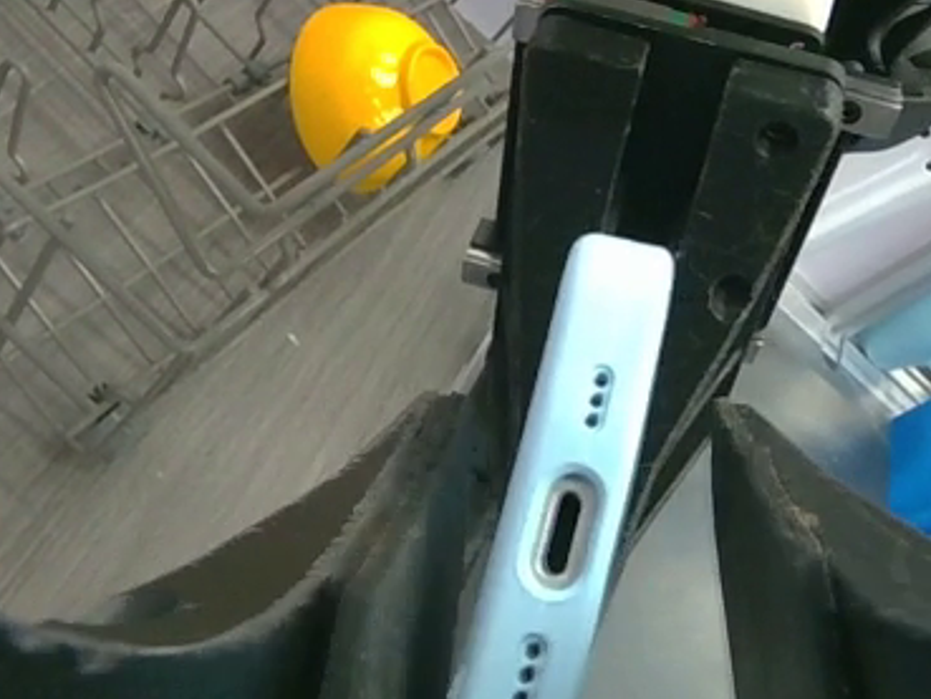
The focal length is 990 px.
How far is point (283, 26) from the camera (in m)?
0.654
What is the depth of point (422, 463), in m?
0.108
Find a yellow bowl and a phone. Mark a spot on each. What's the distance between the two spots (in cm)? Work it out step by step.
Yellow bowl: pixel (369, 64), depth ≈ 53.9 cm
Phone: pixel (543, 589), depth ≈ 9.5 cm
Difference in the image plane ≈ 19.5 cm
Depth difference = 53.9 - 9.5 = 44.4 cm
Straight-line distance = √(difference in the image plane² + depth difference²) = √(19.5² + 44.4²) = 48.5 cm
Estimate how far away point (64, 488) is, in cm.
44.4
